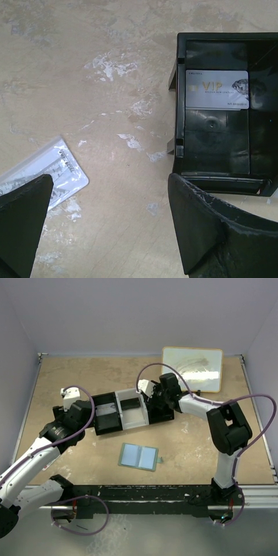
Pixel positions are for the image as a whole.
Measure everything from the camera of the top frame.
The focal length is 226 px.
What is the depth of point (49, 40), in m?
0.351
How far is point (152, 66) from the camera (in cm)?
33.0
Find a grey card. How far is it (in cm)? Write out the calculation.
Position in the image: (217, 89)
Endpoints: (216, 109), (217, 70)
Size in the image = sqrt((217 - 216)^2 + (109 - 70)^2) = 39 px
Actual size: about 5.4 cm
Depth = focal length * actual size / size in the image = 226 * 5.4 / 39 = 31.3 cm
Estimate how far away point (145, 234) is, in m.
0.300
